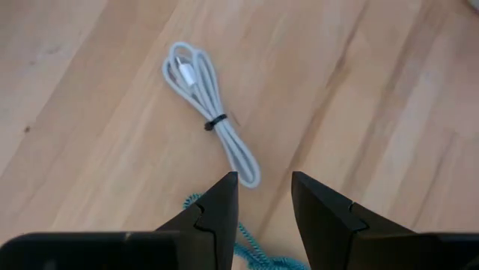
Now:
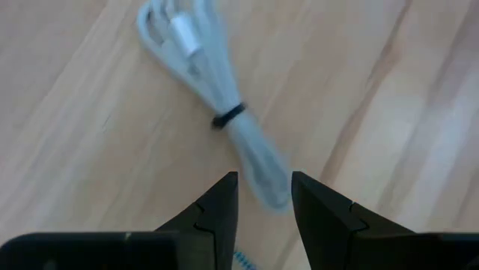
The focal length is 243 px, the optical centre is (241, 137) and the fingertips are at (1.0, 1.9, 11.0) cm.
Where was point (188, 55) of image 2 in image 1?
[189, 87]
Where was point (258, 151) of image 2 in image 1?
[234, 147]
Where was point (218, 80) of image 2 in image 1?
[207, 101]
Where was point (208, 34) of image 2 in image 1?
[199, 74]
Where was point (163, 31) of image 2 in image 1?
[175, 74]
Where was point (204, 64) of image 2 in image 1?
[198, 92]
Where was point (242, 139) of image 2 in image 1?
[224, 138]
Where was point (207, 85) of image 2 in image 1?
[201, 104]
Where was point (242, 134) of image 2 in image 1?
[224, 135]
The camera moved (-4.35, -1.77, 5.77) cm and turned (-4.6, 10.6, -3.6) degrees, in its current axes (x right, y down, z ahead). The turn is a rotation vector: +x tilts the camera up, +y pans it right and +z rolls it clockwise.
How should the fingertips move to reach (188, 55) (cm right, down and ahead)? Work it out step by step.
In image 1: (189, 87)
Lens distortion: small
Corrected for the turn = (189, 87) rotated by (4.6, -10.6, 3.6) degrees = (142, 58)
Parallax in x = 142 − 188 = -46 px
Pixels from centre = 142 − 241 = -99 px
Depth = (focal length × move right − pixels from centre × move ahead) ÷ parallax = (243 × (-4.35) − (-99) × 5.77) ÷ (-46) = (-1057.05 − (-571.23)) ÷ (-46) = -485.82 ÷ (-46) = 10.6 cm
Right of the camera = (x − centre x) × depth ÷ focal length = (188 − 241) × 10.6 ÷ 243 = -2.3 cm
Down from the camera = (y − centre y) × depth ÷ focal length = (55 − 137) × 10.6 ÷ 243 = -3.6 cm
From the fingertips = (right, down, depth) − fingertips = (-2.3, -3.6, 10.6) − (1.0, 1.9, 11.0) = (-3.3, -5.5, -0.4) cm
Between the fingers? no
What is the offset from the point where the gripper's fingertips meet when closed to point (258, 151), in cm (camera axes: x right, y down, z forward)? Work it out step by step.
In image 1: (234, 147)
Lens distortion: small
Corrected for the turn = (234, 147) rotated by (4.6, -10.6, 3.6) degrees = (188, 126)
Parallax in x = 188 − 258 = -70 px
Pixels from centre = 188 − 241 = -53 px
Depth = (focal length × move right − pixels from centre × move ahead) ÷ parallax = (243 × (-4.35) − (-53) × 5.77) ÷ (-70) = (-1057.05 − (-305.81)) ÷ (-70) = -751.24 ÷ (-70) = 10.7 cm
Right of the camera = (x − centre x) × depth ÷ focal length = (258 − 241) × 10.7 ÷ 243 = 0.7 cm
Down from the camera = (y − centre y) × depth ÷ focal length = (151 − 137) × 10.7 ÷ 243 = 0.6 cm
From the fingertips = (right, down, depth) − fingertips = (0.7, 0.6, 10.7) − (1.0, 1.9, 11.0) = (-0.3, -1.3, -0.3) cm
Between the fingers? maybe
